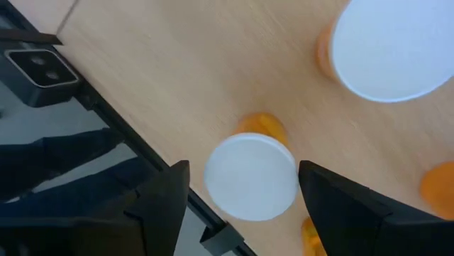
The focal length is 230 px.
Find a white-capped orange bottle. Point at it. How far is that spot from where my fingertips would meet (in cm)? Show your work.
Where the fingertips would meet: at (247, 169), depth ~ 10.9 cm
White-capped orange bottle: at (250, 176), depth ~ 9.4 cm
Ahead = object depth - fingertip depth = 9.4 - 10.9 = -1.5 cm
Right of the fingertips ~ 0.0 cm
Down from the fingertips ~ 0.1 cm
Total distance = sqrt(ahead**2 + right**2 + down**2) = sqrt((-1.5)**2 + 0.0**2 + 0.1**2) = 1.5 cm
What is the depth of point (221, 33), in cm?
15.5
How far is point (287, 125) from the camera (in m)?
0.163
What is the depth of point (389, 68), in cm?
8.1
